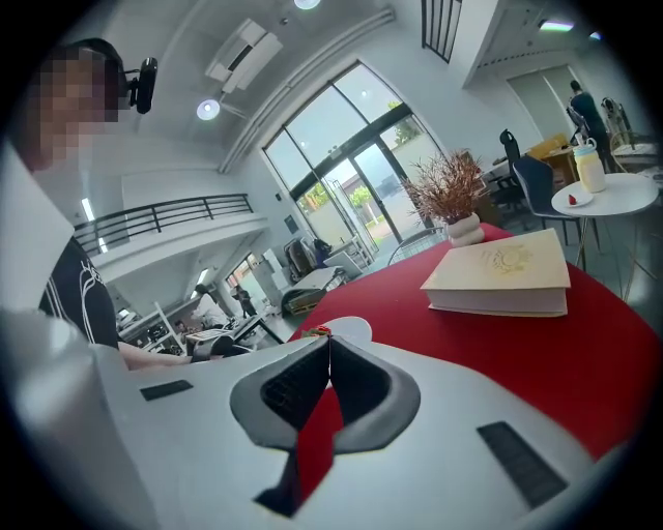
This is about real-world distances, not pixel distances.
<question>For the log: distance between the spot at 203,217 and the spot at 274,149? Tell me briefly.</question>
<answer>roughly 2.64 metres</answer>
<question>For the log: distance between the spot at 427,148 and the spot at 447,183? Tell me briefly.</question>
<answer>roughly 3.51 metres</answer>
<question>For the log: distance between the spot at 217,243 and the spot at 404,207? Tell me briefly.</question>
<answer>roughly 4.33 metres</answer>
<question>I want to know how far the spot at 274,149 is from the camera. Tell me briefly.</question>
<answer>3.69 metres.</answer>
